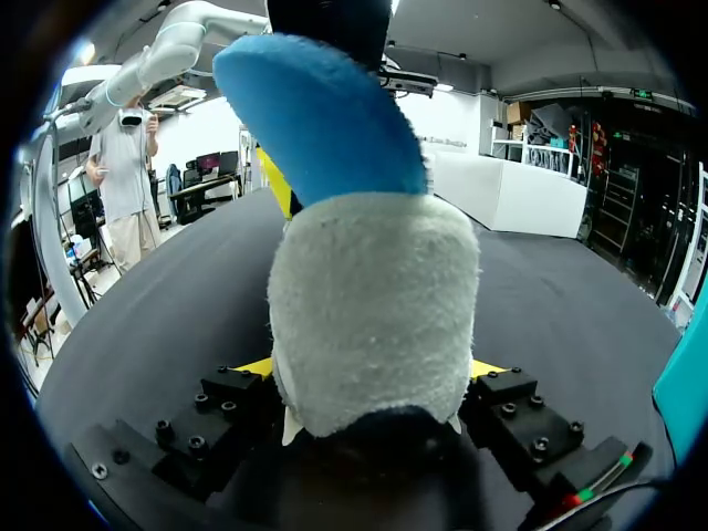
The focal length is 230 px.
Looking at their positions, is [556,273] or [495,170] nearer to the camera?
[556,273]

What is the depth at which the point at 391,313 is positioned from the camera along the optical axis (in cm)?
5.4

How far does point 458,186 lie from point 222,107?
5.56 meters

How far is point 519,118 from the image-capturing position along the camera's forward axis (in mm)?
2981

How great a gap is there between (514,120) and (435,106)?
5.350 feet

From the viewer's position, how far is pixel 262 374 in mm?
79

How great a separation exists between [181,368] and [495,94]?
5.79 meters

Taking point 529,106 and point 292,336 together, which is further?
point 529,106

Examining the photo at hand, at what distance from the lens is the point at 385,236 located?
0.05m

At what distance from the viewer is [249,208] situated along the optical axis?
1.755ft

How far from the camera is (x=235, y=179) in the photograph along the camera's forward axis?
1.80 meters

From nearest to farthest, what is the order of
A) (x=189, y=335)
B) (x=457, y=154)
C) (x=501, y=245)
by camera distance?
(x=189, y=335) → (x=501, y=245) → (x=457, y=154)

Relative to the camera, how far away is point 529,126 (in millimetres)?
2500

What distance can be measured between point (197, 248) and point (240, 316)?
0.24m

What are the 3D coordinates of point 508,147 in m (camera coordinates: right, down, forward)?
(2.795, -2.532, 3.621)

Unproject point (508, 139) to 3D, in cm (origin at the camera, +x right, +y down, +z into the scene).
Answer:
(284.3, -273.5, 361.3)

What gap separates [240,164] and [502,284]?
2.19 metres

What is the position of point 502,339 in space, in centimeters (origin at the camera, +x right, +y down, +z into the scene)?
(10.9, 5.5, 16.4)

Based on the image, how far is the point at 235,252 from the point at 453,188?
1.723 feet

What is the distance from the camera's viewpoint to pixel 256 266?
0.26 m

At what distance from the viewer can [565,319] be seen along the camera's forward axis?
6.99 inches

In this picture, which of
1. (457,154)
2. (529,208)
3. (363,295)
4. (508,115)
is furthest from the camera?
(508,115)

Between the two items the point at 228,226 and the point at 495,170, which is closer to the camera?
the point at 495,170
